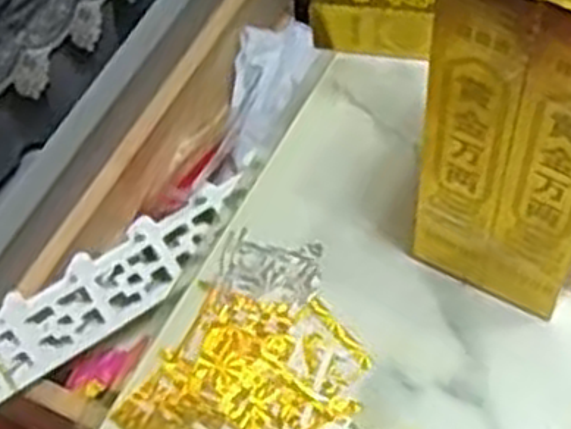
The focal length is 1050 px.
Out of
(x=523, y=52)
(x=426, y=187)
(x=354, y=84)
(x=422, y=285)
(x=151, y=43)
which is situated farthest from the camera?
(x=151, y=43)

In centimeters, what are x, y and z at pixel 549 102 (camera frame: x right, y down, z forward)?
(10.9, -4.6, 42.7)

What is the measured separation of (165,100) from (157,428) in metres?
0.319

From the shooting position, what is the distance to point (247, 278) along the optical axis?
1.985ft

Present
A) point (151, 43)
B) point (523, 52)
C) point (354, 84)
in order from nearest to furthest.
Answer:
point (523, 52), point (354, 84), point (151, 43)

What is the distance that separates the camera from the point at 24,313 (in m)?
0.688

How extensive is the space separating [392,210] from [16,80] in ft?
1.728

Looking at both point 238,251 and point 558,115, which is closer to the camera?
point 558,115

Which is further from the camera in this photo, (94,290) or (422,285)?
(94,290)

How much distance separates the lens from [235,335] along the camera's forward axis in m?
0.585

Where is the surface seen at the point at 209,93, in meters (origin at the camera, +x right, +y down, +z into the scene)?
(-0.060, -0.097, 0.846)

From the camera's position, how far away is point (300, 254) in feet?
1.999

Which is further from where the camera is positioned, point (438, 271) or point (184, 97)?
point (184, 97)

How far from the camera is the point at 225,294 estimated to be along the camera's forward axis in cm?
60.0

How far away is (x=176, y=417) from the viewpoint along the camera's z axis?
56.3 centimetres

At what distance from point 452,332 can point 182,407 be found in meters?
0.149

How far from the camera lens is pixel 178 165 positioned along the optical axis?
0.825m

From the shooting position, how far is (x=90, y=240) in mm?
770

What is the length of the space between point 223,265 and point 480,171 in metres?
0.182

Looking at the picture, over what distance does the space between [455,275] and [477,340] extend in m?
0.042

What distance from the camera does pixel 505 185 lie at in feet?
1.609

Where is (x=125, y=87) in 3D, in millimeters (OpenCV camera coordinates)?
(-116, -93, 778)

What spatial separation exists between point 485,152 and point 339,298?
148 mm
